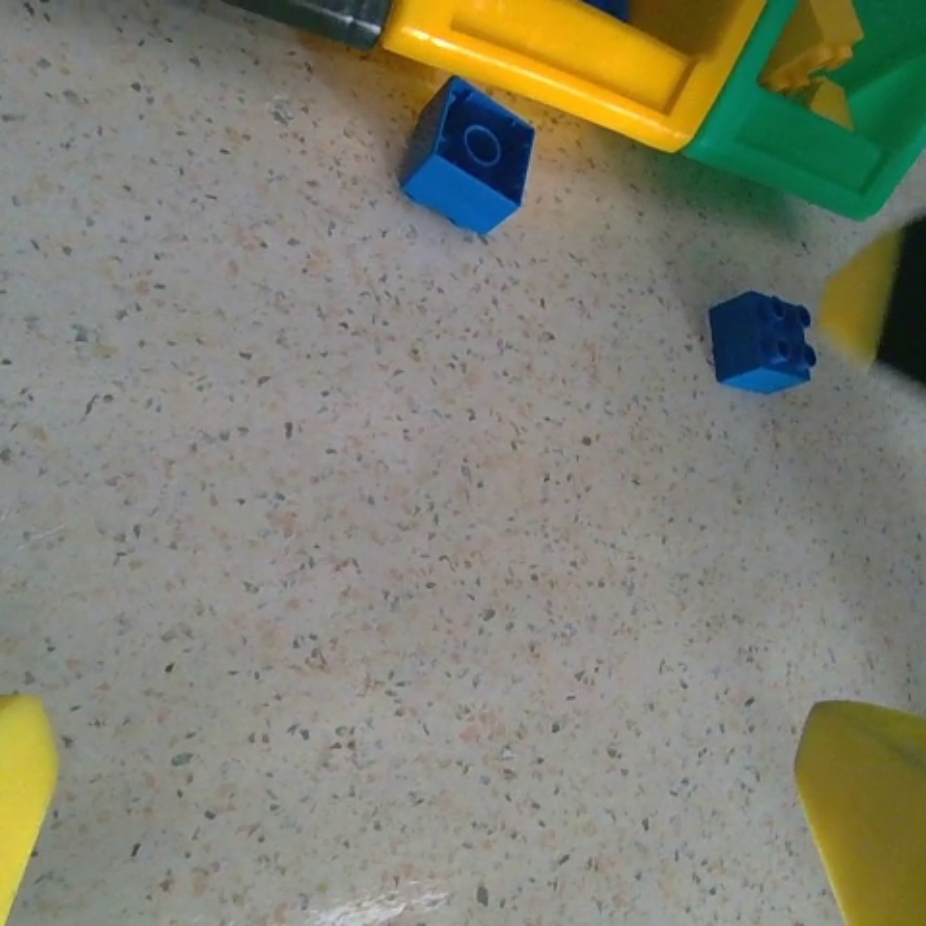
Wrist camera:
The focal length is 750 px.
[request] From this photo, how wide is the blue lego at column 471, row 149? [millimeters] Tell me briefly.
[reply] Around 37 mm, I'd say.
[request] Using depth, how far is the green bin at column 917, row 58 from the blue lego at column 471, row 149? [millimeters] Tell me briefly.
[reply] ~211 mm
[request] How far away from the viewer does the blue lego at column 471, row 149 sit? [millimeters] Tell me briefly.
[reply] Looks like 227 mm.
[request] Who is nearer to the camera, the green bin at column 917, row 58 or the yellow bin at column 647, row 78? Tell me briefly.
[reply] The yellow bin is closest.
